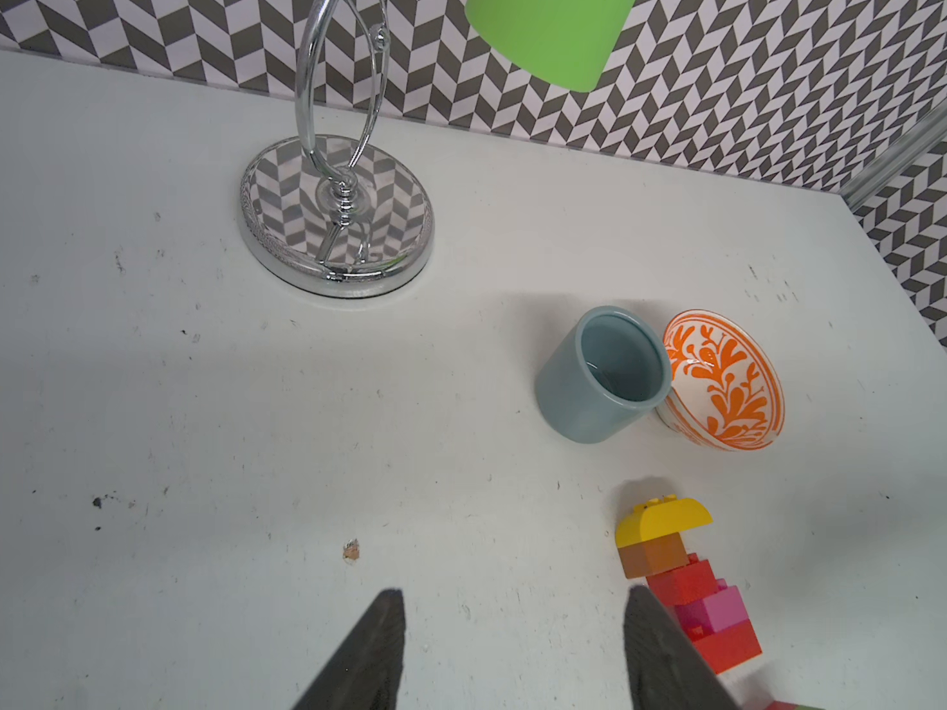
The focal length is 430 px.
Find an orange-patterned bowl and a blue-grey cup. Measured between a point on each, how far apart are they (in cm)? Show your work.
Orange-patterned bowl: at (723, 406), depth ≈ 38.2 cm
Blue-grey cup: at (586, 376), depth ≈ 28.0 cm
Gap in the image plane ≈ 14.4 cm
Depth gap = 38.2 - 28.0 = 10.2 cm
Total distance = √(gap in the image plane² + depth gap²) = √(14.4² + 10.2²) = 17.6 cm
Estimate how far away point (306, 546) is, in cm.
24.8
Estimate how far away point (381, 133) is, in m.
0.423
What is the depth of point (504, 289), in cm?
38.5
